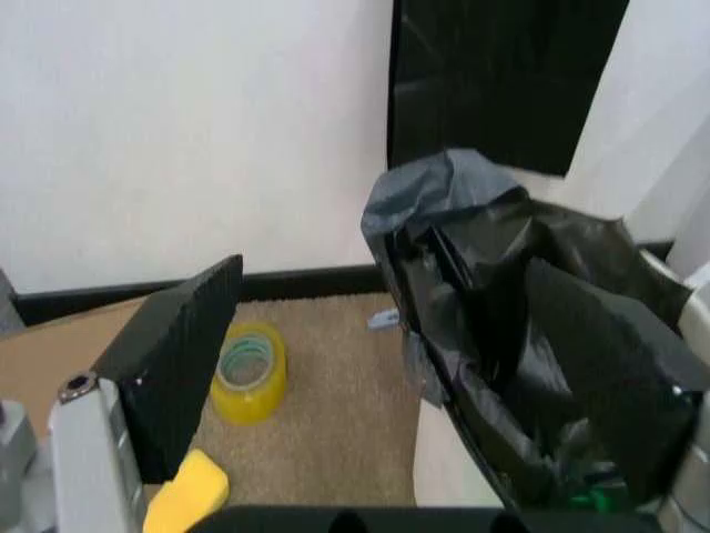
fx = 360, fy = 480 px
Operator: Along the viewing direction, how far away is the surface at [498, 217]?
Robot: approx. 33.6cm
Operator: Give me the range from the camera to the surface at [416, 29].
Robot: approx. 44.7cm
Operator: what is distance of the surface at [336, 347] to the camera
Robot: approx. 63.6cm
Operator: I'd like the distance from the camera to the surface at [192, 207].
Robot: approx. 57.2cm
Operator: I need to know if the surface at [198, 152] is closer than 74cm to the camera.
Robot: yep
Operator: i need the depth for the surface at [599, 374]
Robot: approx. 9.1cm
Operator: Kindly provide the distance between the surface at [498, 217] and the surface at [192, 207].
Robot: approx. 46.1cm
